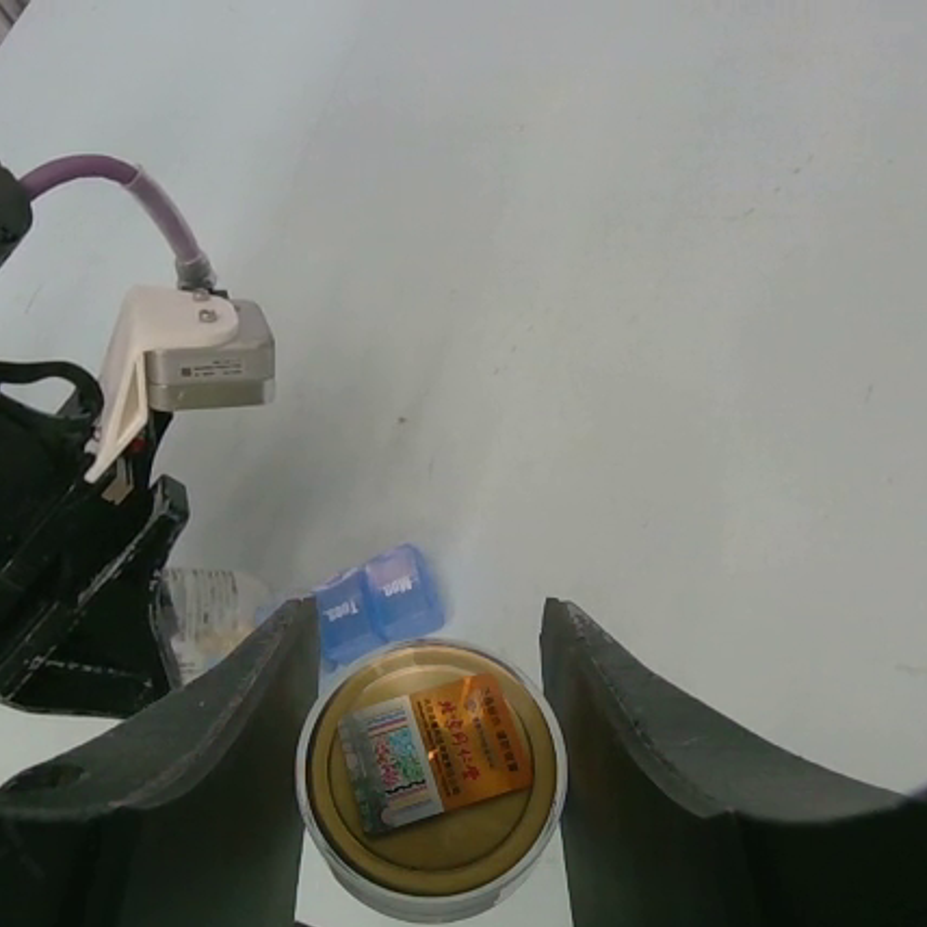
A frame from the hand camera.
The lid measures 3.4 centimetres across.
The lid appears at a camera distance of 11.0 centimetres.
